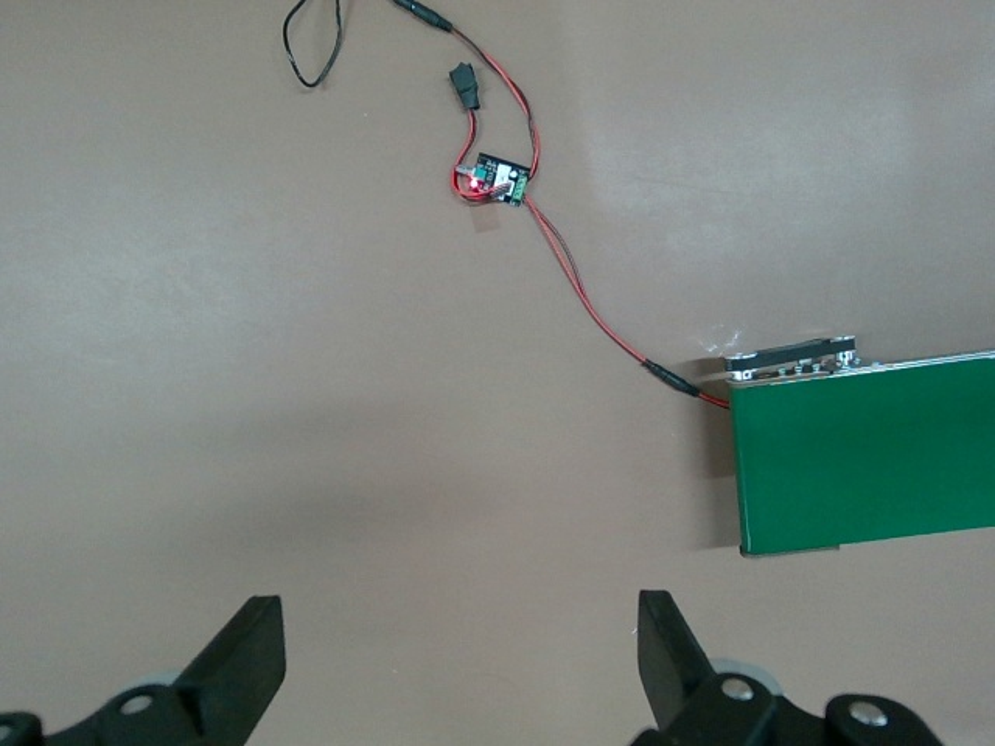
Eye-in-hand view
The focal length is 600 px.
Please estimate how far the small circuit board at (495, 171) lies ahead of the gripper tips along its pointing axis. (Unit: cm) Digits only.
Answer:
39.4
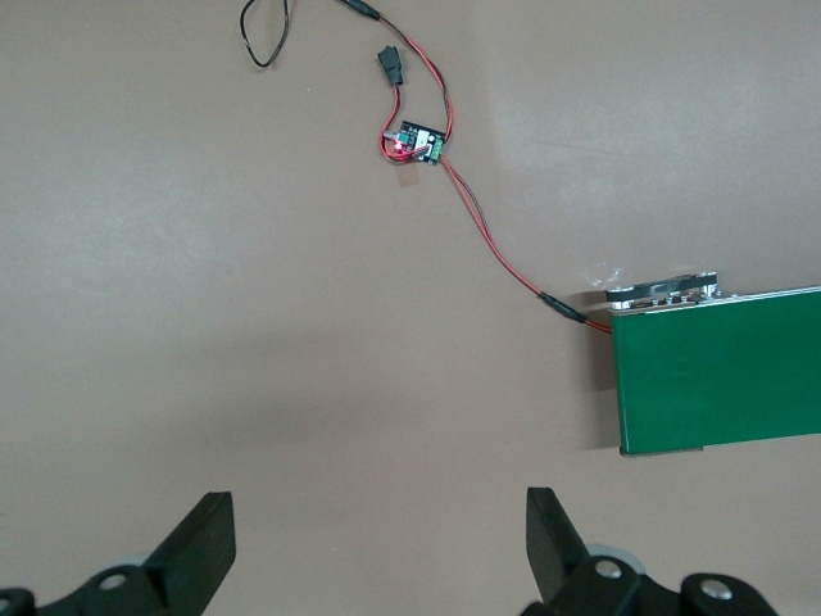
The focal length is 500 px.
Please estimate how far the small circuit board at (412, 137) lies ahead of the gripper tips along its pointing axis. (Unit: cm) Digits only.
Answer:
39.2
